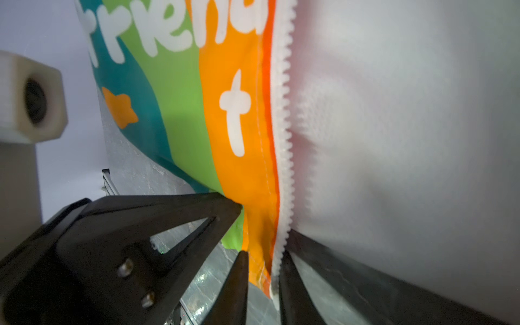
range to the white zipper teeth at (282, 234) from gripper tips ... 2 centimeters
